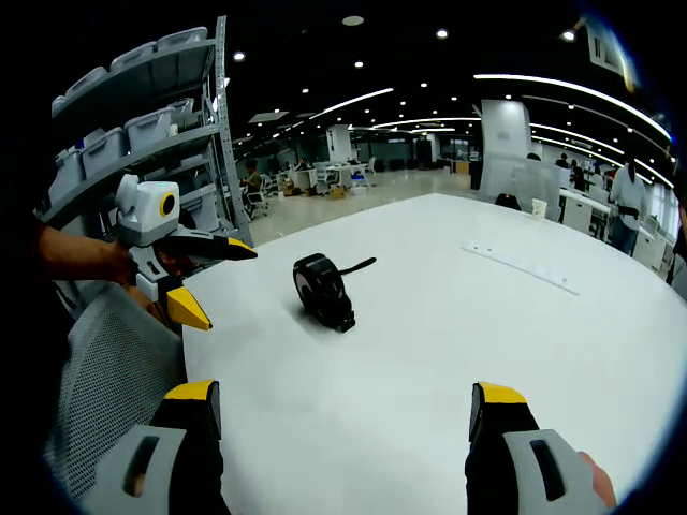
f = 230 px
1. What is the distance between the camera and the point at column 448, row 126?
Maybe 4487 millimeters.
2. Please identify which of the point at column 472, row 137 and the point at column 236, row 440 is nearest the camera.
The point at column 236, row 440, by the look of it.
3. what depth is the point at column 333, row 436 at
The camera is 168 millimeters from the point at column 333, row 436.
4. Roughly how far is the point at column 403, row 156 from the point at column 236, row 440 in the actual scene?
I'd say 6215 millimeters.
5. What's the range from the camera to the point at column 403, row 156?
Estimated at 5223 millimeters.
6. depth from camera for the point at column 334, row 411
It's 192 millimeters away.
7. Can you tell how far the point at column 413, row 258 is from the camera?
The depth is 452 millimeters.
